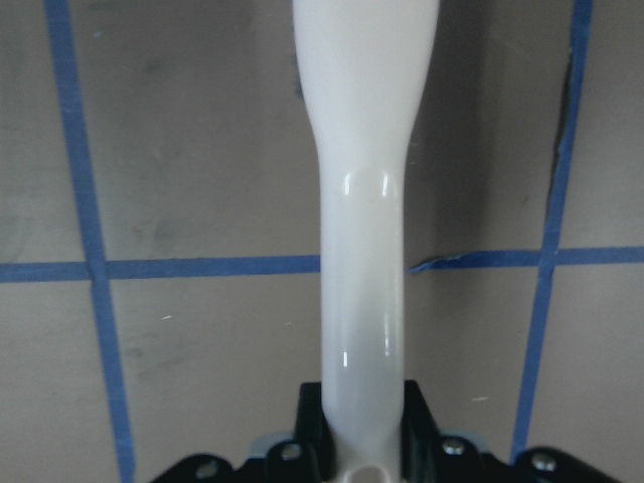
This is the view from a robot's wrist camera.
Input: how far pixel [153, 210] from pixel [505, 94]
Report lengths in centimeters. Write numbers in words.
Output: Eighteen centimetres.
Input: how far pixel [454, 243] from pixel [577, 121]
Report lengths in centimeters. Write numbers in words.
Output: Nine centimetres.
Input: how far pixel [59, 256] from pixel [239, 23]
Report lengths in centimeters. Write numbers in words.
Output: Fourteen centimetres.
Input: Which is farther out, pixel [505, 94] or pixel [604, 448]?
Output: Pixel [604, 448].
Input: Please tell me the depth of pixel [59, 256] as seen from the camera. Report lengths in centimeters. Write numbers in words.
Output: Twenty-three centimetres.
Input: Does pixel [454, 243] sit beyond the 40 centimetres mark from the camera? (yes/no)
Output: No.
